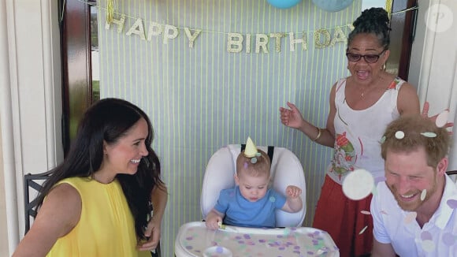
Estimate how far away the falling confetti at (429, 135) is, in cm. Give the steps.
Opposite edges: (420, 134), (436, 134)
Actual size ≈ 4.2 cm
Size in the image = 436 - 420 = 16 px
Focal length ≈ 410 px
Distance = focal length · actual size / size in the image = 410 · 4.2 / 16 = 107.6 cm
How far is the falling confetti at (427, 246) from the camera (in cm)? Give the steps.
Opposite edges: (421, 245), (435, 245)
Actual size ≈ 3.9 cm
Size in the image = 435 - 421 = 14 px
Distance = focal length · actual size / size in the image = 410 · 3.9 / 14 = 114.2 cm
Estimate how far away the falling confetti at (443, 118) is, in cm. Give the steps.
Opposite edges: (442, 111), (442, 127)
Actual size ≈ 4.1 cm
Size in the image = 127 - 111 = 16 px
Distance = focal length · actual size / size in the image = 410 · 4.1 / 16 = 105.1 cm
